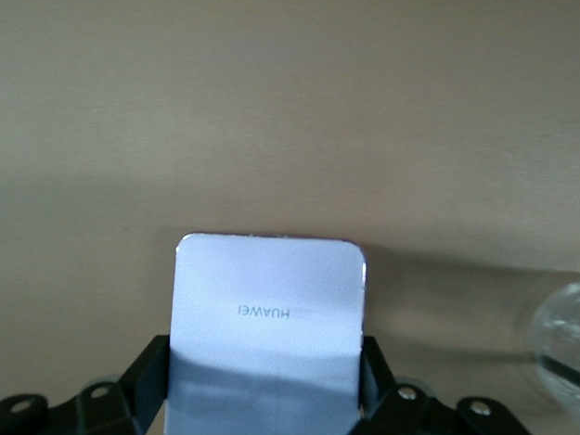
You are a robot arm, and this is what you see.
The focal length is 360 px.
Euclidean the phone at x=267, y=325–point x=29, y=250 ... 134 mm
Euclidean distance point x=100, y=83 to point x=444, y=31 ... 161 mm
estimated 3D distance, point x=483, y=126 to point x=229, y=376 ... 151 mm
lens-to-point x=175, y=218 distance ... 174 mm
